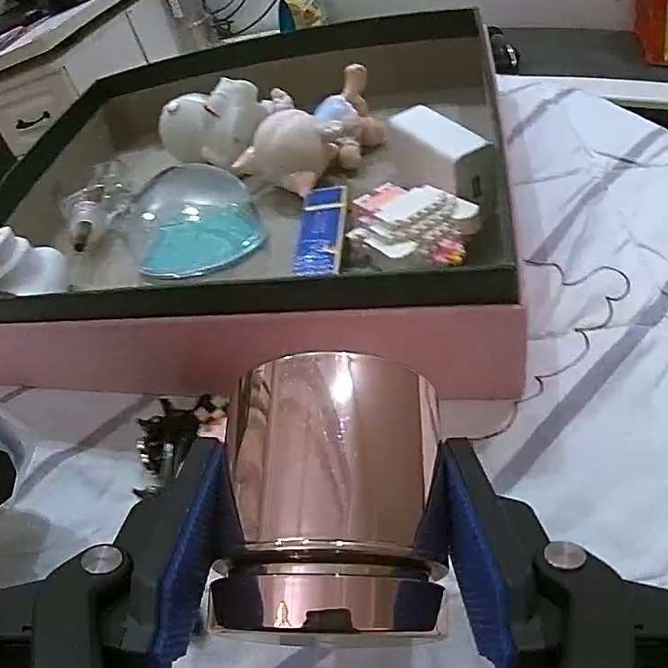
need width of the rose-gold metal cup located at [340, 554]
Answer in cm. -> 3.6 centimeters.
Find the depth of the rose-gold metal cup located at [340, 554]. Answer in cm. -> 8.6 centimeters.
